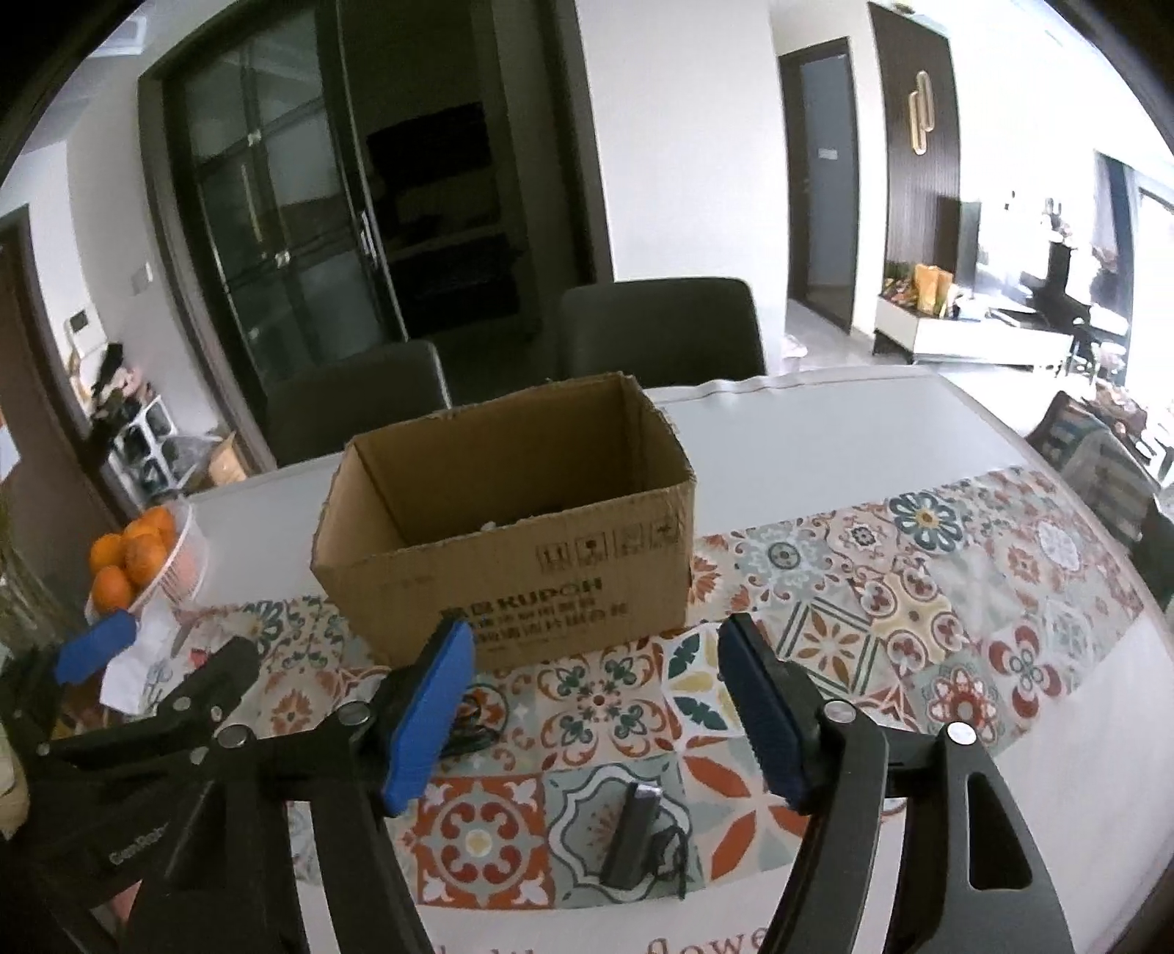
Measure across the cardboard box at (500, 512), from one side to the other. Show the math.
Actual size ≈ 20.0 cm
Opposite edges: (477, 405), (533, 661)
Size in the image = √((533 − 477)² + (661 − 405)²) = 262 px
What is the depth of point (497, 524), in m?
0.418
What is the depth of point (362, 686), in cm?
32.7
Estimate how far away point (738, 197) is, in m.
1.124
